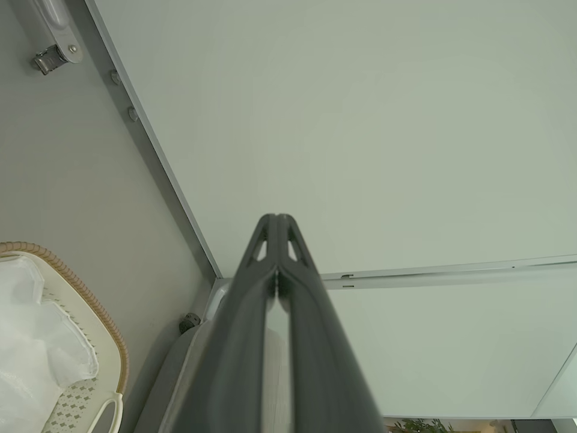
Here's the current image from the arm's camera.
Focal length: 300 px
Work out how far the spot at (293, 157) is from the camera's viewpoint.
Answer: 67.2 cm.
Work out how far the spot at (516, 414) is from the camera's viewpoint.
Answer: 124.2 cm.
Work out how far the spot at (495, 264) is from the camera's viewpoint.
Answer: 81.0 cm.
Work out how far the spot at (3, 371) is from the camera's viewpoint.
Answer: 34.4 cm.
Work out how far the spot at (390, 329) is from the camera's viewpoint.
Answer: 101.0 cm.
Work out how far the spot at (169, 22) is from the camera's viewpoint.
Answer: 52.4 cm.
